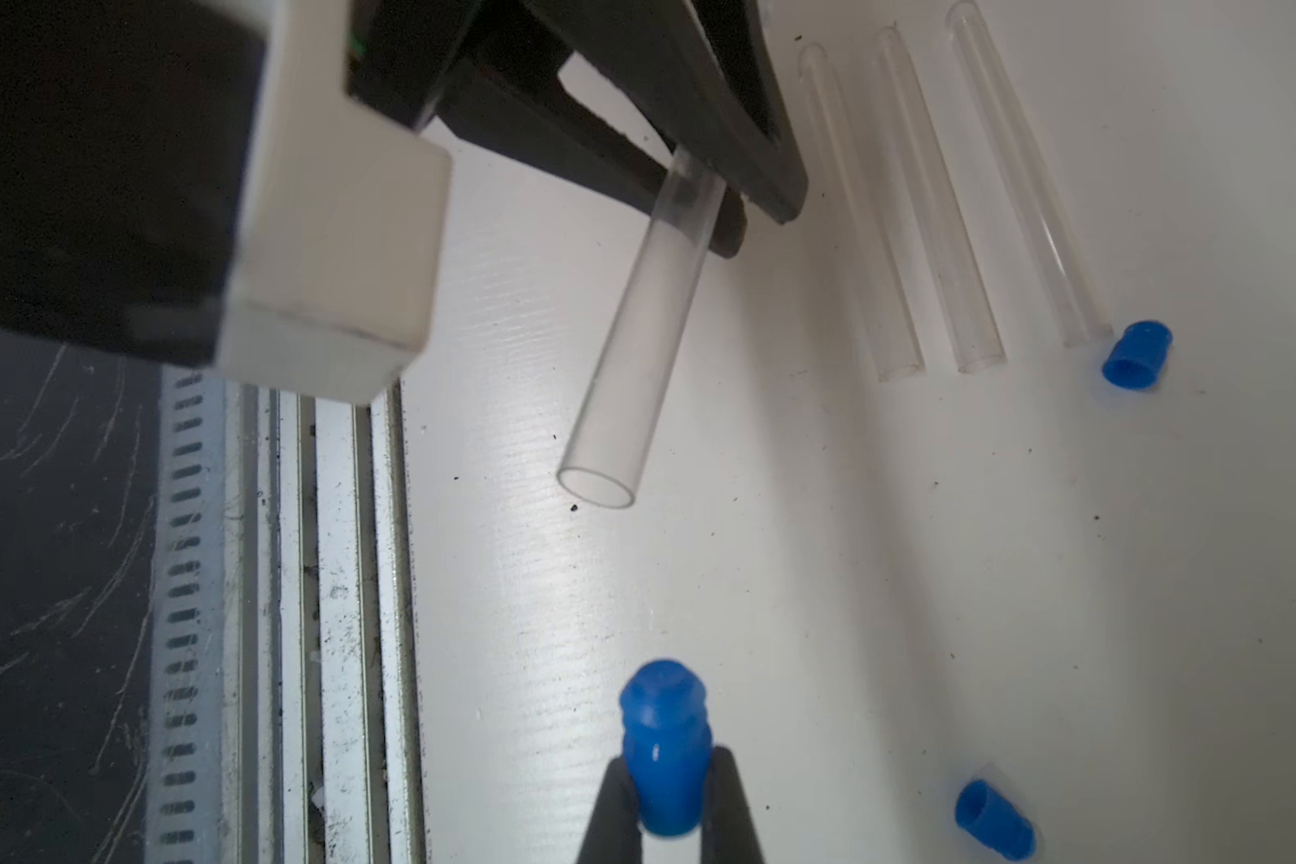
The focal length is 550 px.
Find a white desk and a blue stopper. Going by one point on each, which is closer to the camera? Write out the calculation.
White desk: at (959, 548), depth ≈ 20.3 cm
Blue stopper: at (658, 735), depth ≈ 8.6 cm
Comparison: 8.6 < 20.3
Closer: blue stopper
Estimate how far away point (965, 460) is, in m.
0.208
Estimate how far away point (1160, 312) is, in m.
0.205
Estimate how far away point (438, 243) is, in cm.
6.9
